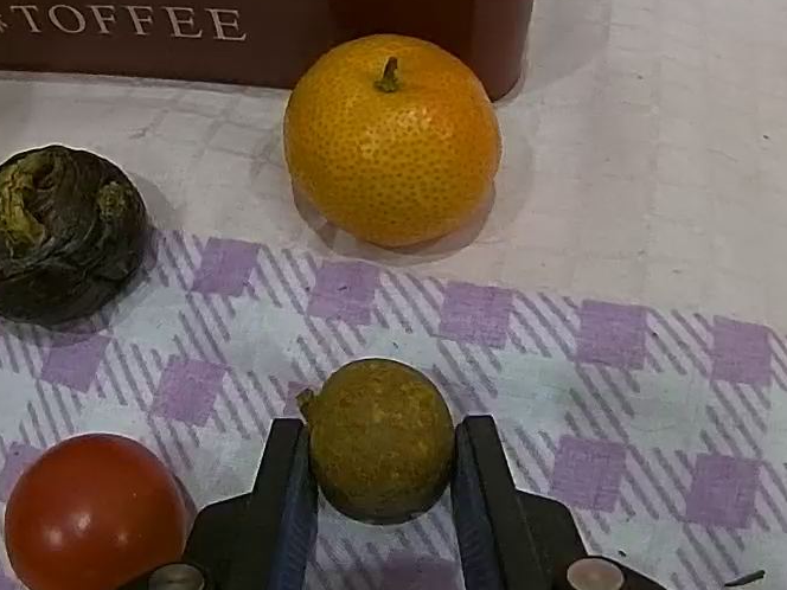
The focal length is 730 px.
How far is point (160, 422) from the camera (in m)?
0.132
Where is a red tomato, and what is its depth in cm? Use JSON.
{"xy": [95, 520], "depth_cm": 10.1}
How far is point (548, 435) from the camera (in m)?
0.127
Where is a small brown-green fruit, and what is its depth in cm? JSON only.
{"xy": [382, 440], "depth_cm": 10.9}
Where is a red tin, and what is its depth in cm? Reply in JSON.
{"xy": [148, 23], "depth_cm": 15.4}
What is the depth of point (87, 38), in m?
0.161
